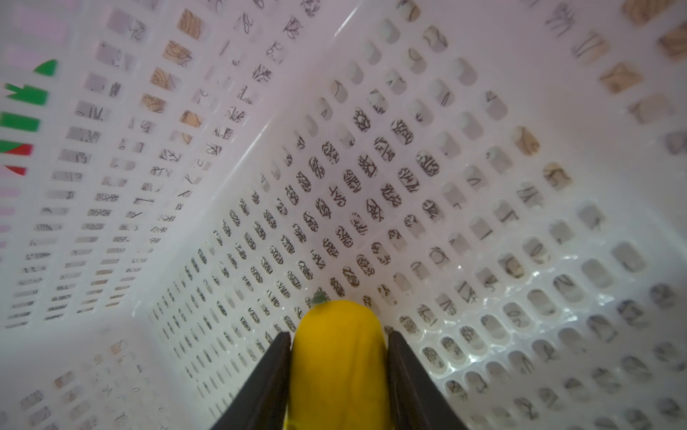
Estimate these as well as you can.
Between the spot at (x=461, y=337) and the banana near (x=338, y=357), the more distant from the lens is the spot at (x=461, y=337).
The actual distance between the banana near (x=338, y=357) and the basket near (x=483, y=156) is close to 8.7 cm.
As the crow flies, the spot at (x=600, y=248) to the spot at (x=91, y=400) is 28.8 cm.
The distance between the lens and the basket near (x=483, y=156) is 9.2 cm.
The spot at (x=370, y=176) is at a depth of 10.9 cm.
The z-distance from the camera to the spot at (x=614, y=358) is 8.8 cm.
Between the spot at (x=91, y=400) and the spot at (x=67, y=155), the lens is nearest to the spot at (x=67, y=155).
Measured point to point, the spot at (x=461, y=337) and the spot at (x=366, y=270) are 5.0 cm apart.
